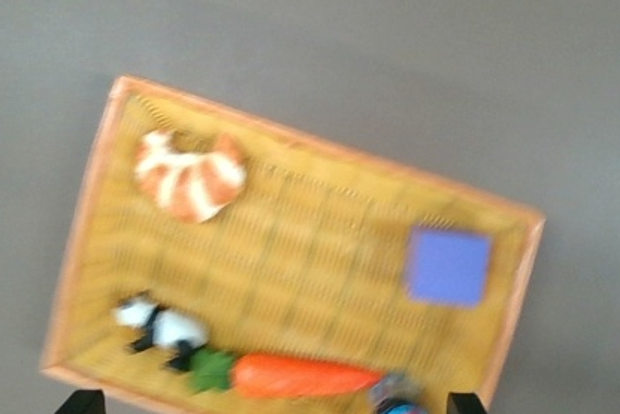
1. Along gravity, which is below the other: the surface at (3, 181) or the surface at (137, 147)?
surface at (3, 181)
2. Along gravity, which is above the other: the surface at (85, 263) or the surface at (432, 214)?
surface at (85, 263)
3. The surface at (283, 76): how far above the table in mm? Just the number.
0
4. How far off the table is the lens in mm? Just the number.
575
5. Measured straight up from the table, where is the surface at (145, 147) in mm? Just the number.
39
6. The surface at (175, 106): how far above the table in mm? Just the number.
47
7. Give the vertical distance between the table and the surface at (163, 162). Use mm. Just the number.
42
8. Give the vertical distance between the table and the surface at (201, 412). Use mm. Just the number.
55
